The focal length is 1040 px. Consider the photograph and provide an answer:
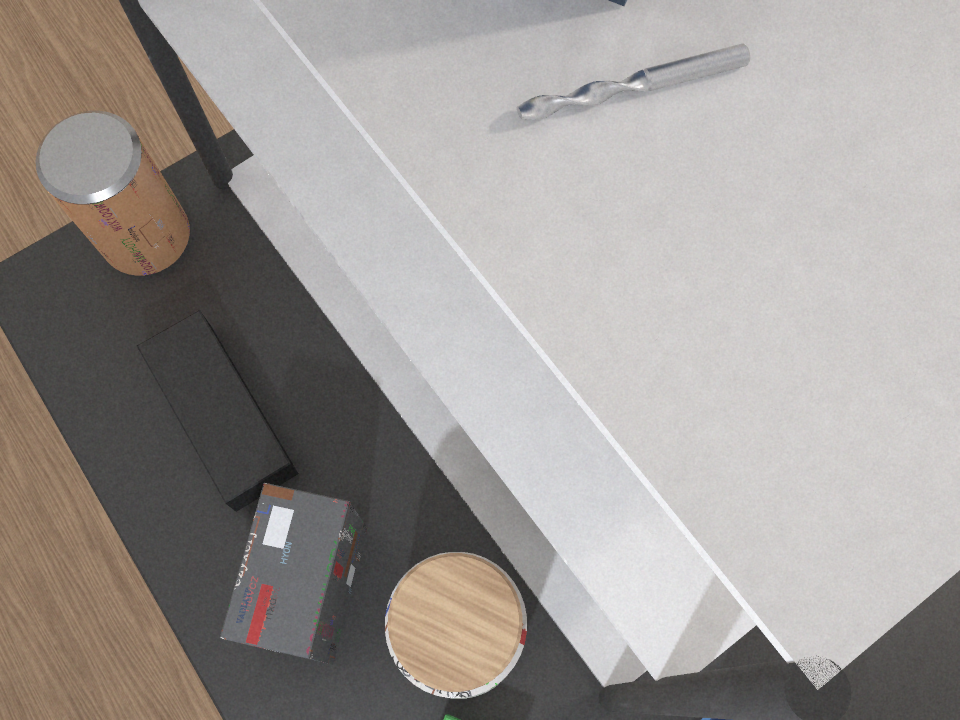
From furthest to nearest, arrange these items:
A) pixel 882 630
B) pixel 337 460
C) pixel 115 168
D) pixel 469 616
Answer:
pixel 337 460
pixel 115 168
pixel 469 616
pixel 882 630

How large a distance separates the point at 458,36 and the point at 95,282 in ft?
1.706

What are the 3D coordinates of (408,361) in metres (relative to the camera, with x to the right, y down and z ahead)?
(-0.050, 0.001, 0.726)

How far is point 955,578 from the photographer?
0.685 metres

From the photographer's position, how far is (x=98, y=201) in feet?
2.107

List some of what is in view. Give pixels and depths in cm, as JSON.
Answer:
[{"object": "box", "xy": [296, 574], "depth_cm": 58.8}, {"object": "can", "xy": [113, 192], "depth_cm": 64.3}]

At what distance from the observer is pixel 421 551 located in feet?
2.269

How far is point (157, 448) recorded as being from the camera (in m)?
0.714

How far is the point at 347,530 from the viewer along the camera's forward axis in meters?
0.616

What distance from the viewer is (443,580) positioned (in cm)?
57.2

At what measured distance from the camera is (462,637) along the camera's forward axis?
1.846ft

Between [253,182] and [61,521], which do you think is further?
[61,521]

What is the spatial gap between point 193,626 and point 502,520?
213 millimetres

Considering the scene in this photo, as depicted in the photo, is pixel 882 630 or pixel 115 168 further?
pixel 115 168

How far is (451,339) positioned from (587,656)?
0.875 ft

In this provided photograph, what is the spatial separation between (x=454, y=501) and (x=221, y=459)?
15.6cm

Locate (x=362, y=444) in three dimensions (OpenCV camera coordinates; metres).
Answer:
(-0.081, 0.058, 0.715)

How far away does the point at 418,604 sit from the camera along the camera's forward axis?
568 mm
